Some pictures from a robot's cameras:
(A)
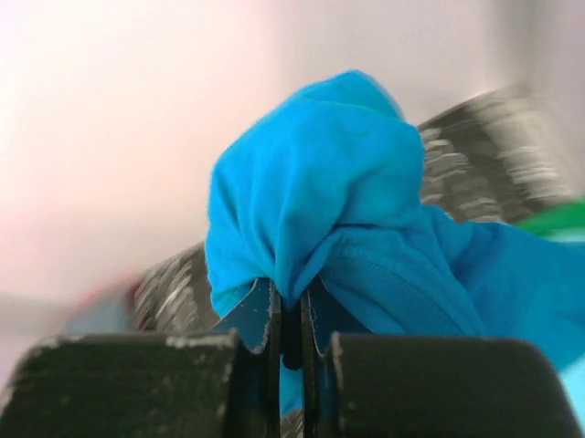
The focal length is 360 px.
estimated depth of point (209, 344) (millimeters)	39
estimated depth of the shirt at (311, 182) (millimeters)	134
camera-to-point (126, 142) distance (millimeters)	539
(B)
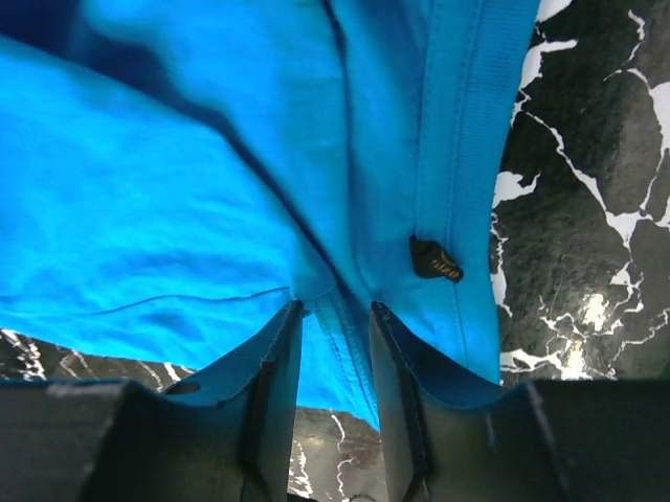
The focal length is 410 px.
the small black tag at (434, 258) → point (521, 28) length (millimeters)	63
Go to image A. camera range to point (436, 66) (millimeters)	549
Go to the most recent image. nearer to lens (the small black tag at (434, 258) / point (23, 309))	small black tag at (434, 258)
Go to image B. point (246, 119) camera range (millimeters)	109
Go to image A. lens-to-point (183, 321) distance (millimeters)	781
